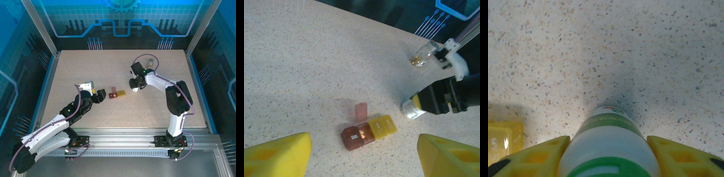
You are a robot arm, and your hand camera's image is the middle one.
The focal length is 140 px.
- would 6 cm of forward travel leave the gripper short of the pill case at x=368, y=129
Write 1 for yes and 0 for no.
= 1
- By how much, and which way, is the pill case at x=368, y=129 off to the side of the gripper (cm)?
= 1.0 right
